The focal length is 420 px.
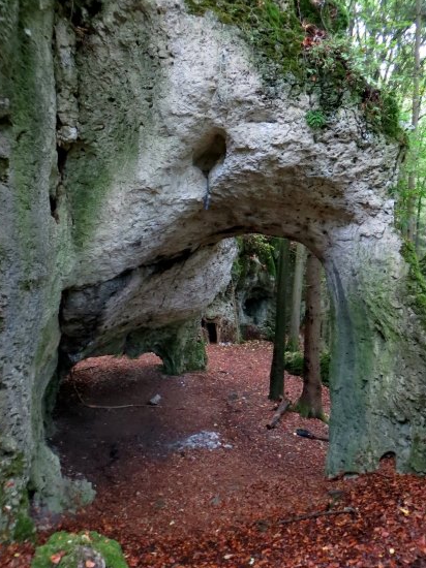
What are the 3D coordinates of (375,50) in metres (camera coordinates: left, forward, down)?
(-2.43, 6.27, -3.49)

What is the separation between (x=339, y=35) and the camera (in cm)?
598

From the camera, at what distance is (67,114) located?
5491 mm

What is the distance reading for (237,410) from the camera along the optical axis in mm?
10463

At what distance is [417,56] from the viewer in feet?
41.4

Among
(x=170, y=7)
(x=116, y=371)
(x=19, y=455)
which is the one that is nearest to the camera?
(x=19, y=455)

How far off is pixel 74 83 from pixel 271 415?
804cm

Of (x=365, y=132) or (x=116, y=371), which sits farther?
(x=116, y=371)

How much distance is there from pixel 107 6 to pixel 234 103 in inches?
78.5

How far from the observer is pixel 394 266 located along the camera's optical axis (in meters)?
5.58

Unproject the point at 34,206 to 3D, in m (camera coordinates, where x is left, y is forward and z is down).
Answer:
(1.98, 4.69, -0.87)

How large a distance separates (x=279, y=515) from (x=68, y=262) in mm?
4198

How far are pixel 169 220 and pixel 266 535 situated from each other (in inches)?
169

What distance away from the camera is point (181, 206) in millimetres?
6260

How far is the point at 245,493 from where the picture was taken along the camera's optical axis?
6.32m

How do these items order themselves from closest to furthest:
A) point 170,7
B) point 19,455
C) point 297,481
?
1. point 19,455
2. point 170,7
3. point 297,481

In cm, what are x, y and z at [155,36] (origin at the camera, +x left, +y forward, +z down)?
(74, 548, -321)

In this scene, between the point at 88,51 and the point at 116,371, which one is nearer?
the point at 88,51

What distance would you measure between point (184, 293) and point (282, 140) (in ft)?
16.5

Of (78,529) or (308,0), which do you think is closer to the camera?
(78,529)

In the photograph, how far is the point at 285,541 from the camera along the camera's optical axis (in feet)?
13.8

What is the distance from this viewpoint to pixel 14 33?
13.4 feet

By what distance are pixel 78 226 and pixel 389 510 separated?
4958 mm
